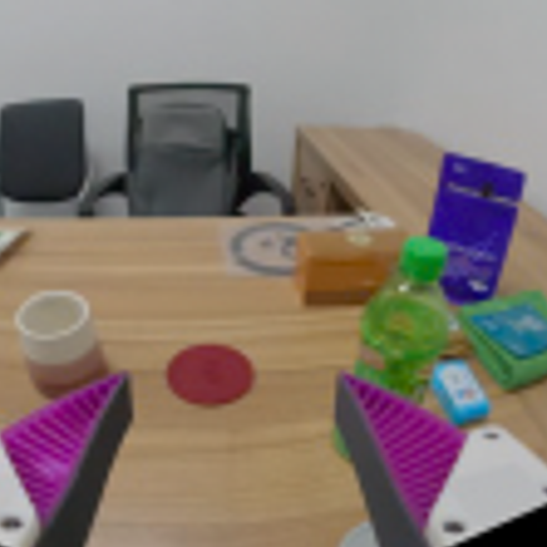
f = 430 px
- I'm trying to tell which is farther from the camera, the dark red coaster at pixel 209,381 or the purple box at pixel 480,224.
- The purple box
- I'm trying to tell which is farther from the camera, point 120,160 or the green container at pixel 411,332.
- Point 120,160
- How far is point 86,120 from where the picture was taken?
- 153.0 cm
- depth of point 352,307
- 55.0 cm
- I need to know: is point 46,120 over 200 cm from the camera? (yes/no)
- No
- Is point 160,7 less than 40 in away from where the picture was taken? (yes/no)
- No
